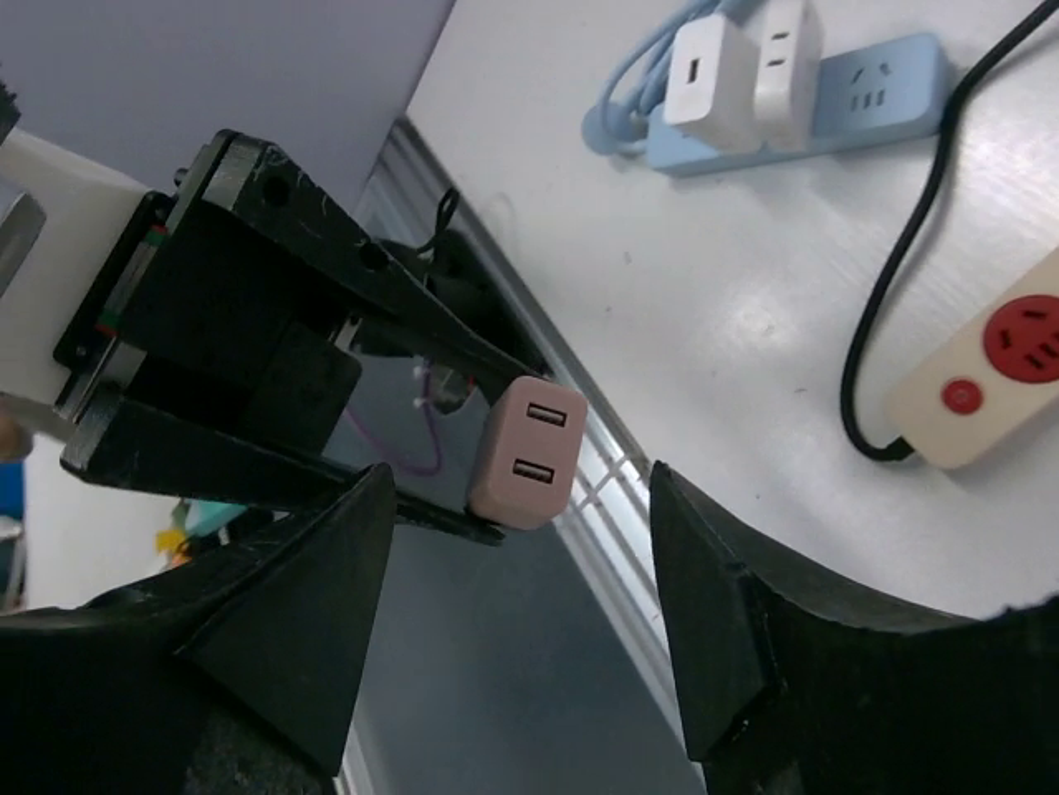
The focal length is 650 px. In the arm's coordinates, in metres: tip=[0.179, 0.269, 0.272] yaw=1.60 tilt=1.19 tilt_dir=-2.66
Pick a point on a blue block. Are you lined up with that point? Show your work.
Blue block: at (884, 91)
Where the gripper would land, going straight down: (923, 471)
Error right in the image ≈ 0.004 m
Error up in the image ≈ 0.189 m
Image right, in the arm's axes = (cos(yaw), sin(yaw)) = (cos(1.60), sin(1.60)) = (-0.029, 1.000)
Image up, in the arm's axes = (-sin(yaw), cos(yaw)) = (-1.000, -0.029)
Move = error right * image right + error up * image up = 0.004 * (-0.029, 1.000) + 0.189 * (-1.000, -0.029) = (-0.189, -0.001) m
Target = tip + move = (0.179, 0.269) + (-0.189, -0.001) = (-0.010, 0.268) m
Distance to move = sqrt((-0.189)^2 + (-0.001)^2) = 0.189 m
Lined up (within 0.02 m)? 0.189 >= 0.02, so no
